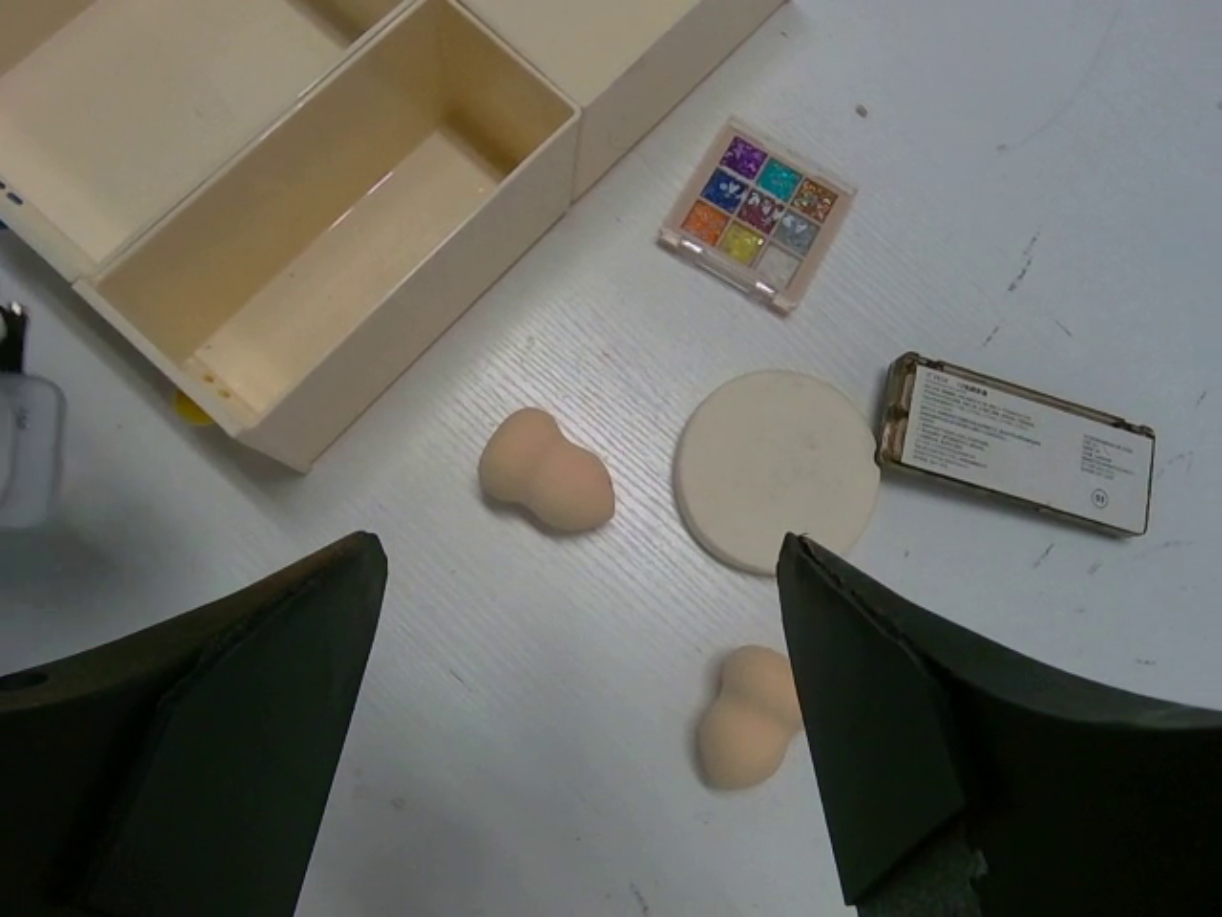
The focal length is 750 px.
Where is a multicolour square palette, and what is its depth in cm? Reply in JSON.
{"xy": [757, 214], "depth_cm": 34.5}
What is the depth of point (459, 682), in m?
0.30
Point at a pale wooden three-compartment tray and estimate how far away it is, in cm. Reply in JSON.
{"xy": [281, 186], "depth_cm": 28.1}
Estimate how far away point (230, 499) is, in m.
0.30
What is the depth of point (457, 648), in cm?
30.2
